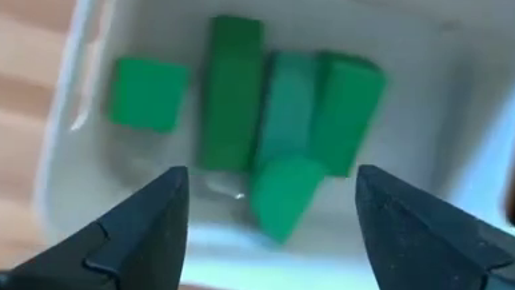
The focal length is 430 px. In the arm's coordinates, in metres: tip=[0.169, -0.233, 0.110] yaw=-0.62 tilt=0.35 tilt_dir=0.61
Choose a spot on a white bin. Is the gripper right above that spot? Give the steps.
White bin: at (482, 50)
Going straight down, the gripper lands at: (232, 138)
Error right in the picture ≈ 0.124 m
Error up in the picture ≈ 0.044 m
Picture right, in the arm's axes = (cos(yaw), sin(yaw)) = (cos(-0.62), sin(-0.62)) = (0.814, -0.581)
Picture up, in the arm's axes = (-sin(yaw), cos(yaw)) = (0.581, 0.814)
Move = error right * picture right + error up * picture up = 0.124 * (0.814, -0.581) + 0.044 * (0.581, 0.814) = (0.127, -0.036) m
New position = tip + move = (0.169, -0.233) + (0.127, -0.036) = (0.296, -0.269) m
Distance to move = sqrt(0.127^2 + (-0.036)^2) = 0.132 m
Lined up (within 0.02 m)? 0.132 >= 0.02, so no
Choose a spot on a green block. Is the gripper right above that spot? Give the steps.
Green block: at (150, 80)
Going straight down, the gripper lands at: (232, 138)
Error right in the picture ≈ -0.040 m
Error up in the picture ≈ 0.028 m
Picture right, in the arm's axes = (cos(yaw), sin(yaw)) = (cos(-0.62), sin(-0.62)) = (0.814, -0.581)
Picture up, in the arm's axes = (-sin(yaw), cos(yaw)) = (0.581, 0.814)
Move = error right * picture right + error up * picture up = -0.040 * (0.814, -0.581) + 0.028 * (0.581, 0.814) = (-0.016, 0.046) m
New position = tip + move = (0.169, -0.233) + (-0.016, 0.046) = (0.153, -0.187) m
Distance to move = sqrt((-0.016)^2 + 0.046^2) = 0.049 m
Lined up (within 0.02 m)? 0.049 >= 0.02, so no
